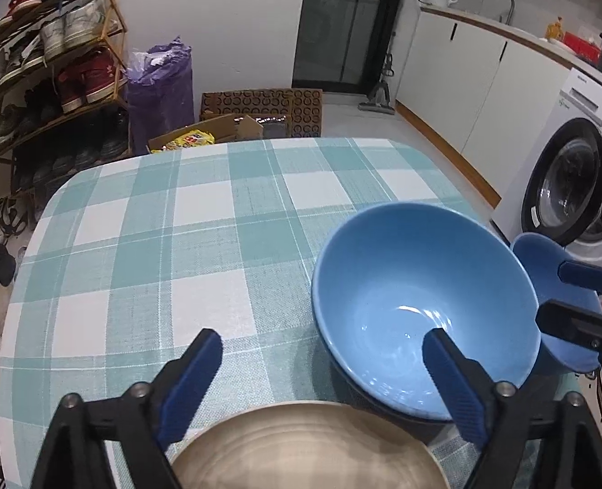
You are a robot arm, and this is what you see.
Tell me the distance between the camera and the checked table @ (152, 243). Use m.
0.287
What's the z-distance of the beige plate @ (311, 474) from the camera, in m?
0.148
The large light-blue bowl @ (420, 310) — depth, in m?
0.234
Given the point at (236, 246) and the point at (386, 483), return the one closer to the camera.
point at (386, 483)
Has the point at (318, 114) got more than 1.4 m of space between it and the camera? (Y/N)
N
What distance is the point at (404, 94) from the camera at, in m?
1.669
Could you tell me how far apart the beige plate @ (311, 474) and the checked table @ (152, 243) really are, in m?
0.277
